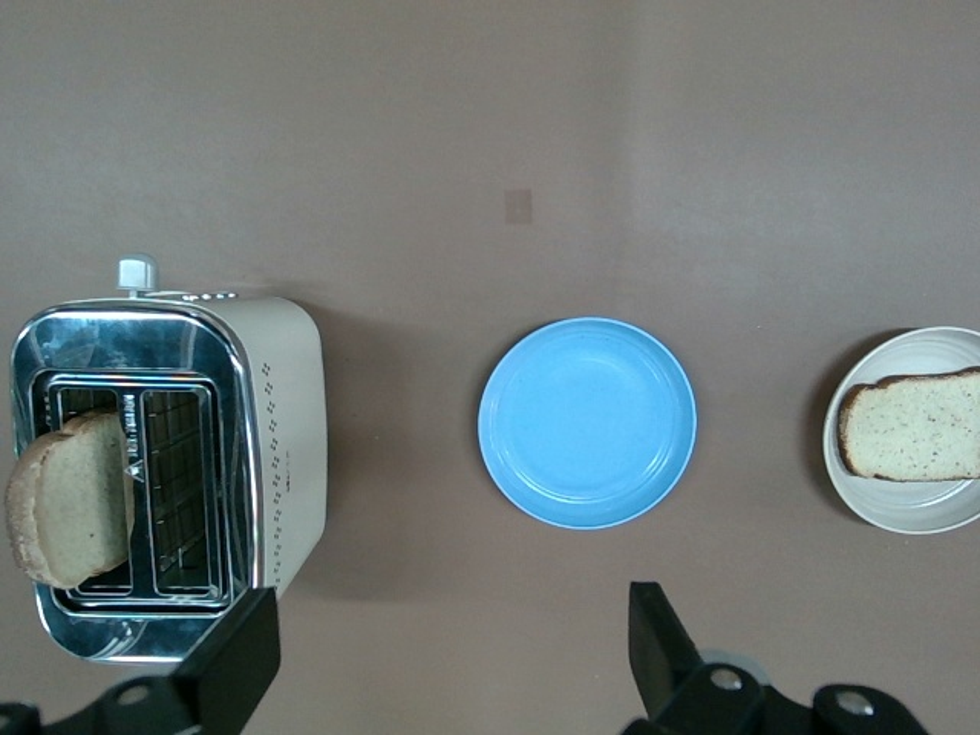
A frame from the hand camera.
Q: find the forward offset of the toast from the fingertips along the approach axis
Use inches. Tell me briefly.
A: 7.6 inches in the pointing direction.
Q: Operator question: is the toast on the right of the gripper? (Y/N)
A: N
